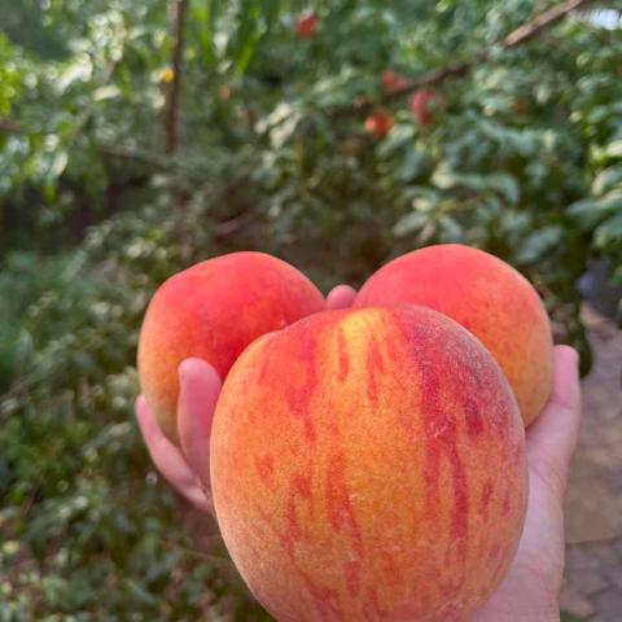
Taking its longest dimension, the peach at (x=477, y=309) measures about 7.4 cm.
